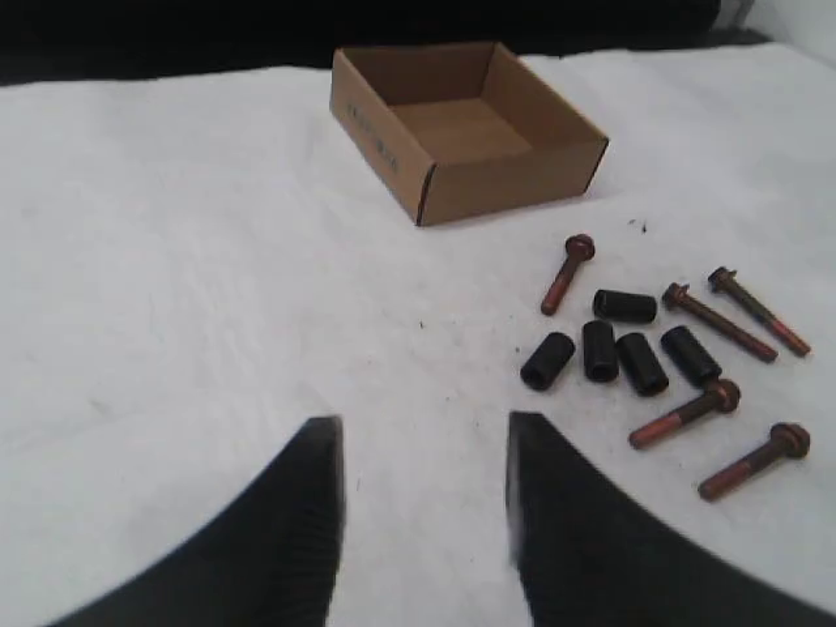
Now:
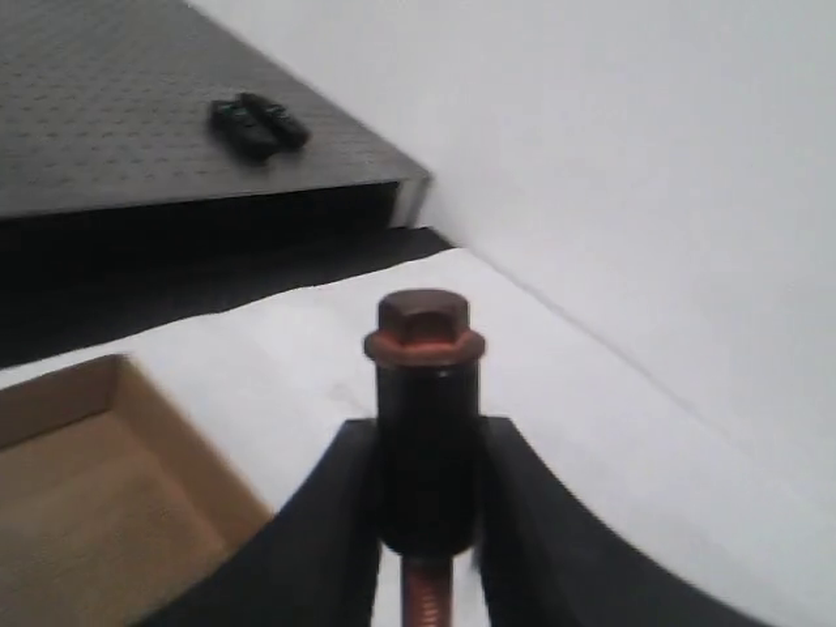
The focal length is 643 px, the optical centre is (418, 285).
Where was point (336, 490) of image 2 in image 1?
on the gripper
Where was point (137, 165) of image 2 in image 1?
out of view
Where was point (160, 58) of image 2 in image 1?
out of view
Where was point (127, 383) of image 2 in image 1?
[501, 64]
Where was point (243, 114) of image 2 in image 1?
out of view
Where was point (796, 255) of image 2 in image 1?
out of view
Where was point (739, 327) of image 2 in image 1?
out of view
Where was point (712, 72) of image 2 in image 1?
out of view
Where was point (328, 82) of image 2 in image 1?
out of view
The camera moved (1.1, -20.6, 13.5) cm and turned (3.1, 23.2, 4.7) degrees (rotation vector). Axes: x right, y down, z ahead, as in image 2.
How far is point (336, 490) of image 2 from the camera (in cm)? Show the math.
In image 1: it moves with the camera, so can't triangulate
Depth ≈ 8.9 cm
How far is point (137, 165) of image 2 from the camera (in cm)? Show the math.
In image 1: out of view, so can't triangulate
Depth ≈ 51.0 cm
